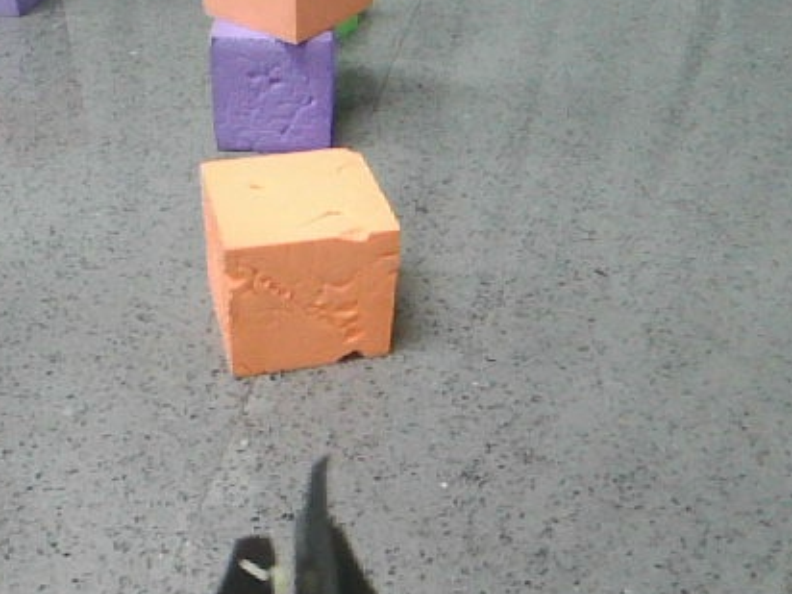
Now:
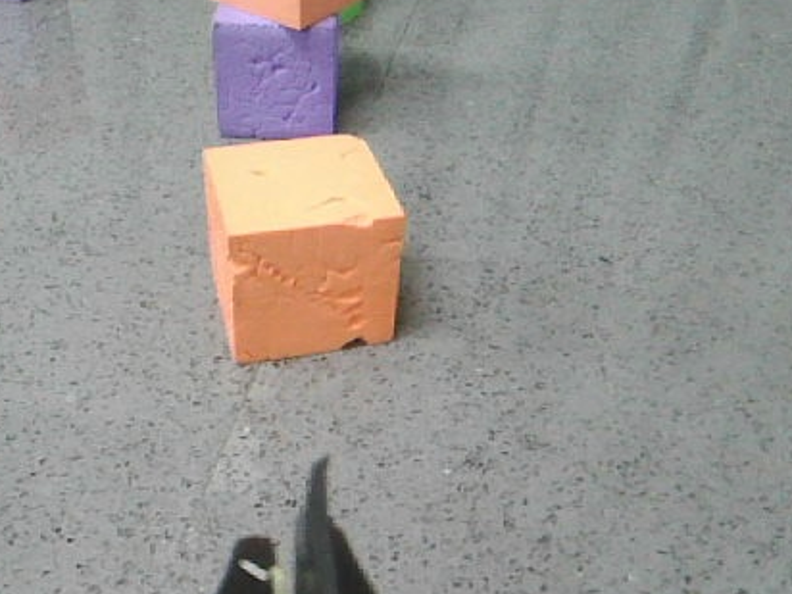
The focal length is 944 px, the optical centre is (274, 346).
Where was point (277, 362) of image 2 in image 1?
[274, 375]
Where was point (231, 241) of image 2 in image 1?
[228, 255]
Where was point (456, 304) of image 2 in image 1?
[452, 317]
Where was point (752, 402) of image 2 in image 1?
[748, 415]
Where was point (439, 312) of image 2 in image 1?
[435, 325]
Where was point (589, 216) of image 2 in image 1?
[585, 228]
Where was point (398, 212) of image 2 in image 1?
[394, 226]
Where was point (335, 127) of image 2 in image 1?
[332, 141]
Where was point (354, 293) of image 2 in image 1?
[351, 306]
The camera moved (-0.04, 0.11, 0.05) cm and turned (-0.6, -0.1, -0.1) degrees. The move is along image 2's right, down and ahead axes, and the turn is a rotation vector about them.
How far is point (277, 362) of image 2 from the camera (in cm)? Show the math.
Match in image 1: (274, 375)
Lens distortion: small
Without the rotation = (274, 375) rotated by (0.6, 0.1, 0.1) degrees = (276, 365)
Shift in y = 365 - 362 = 3 px, too small to triangulate
Depth: about 35.8 cm
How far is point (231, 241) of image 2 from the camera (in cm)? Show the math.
Match in image 1: (228, 255)
Lens distortion: small
Without the rotation = (228, 255) rotated by (0.6, 0.1, 0.1) degrees = (230, 245)
Shift in y = 245 - 241 = 4 px, too small to triangulate
Depth: about 31.8 cm
